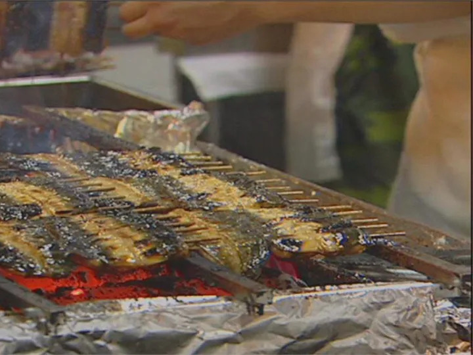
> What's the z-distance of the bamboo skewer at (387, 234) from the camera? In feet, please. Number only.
7.2
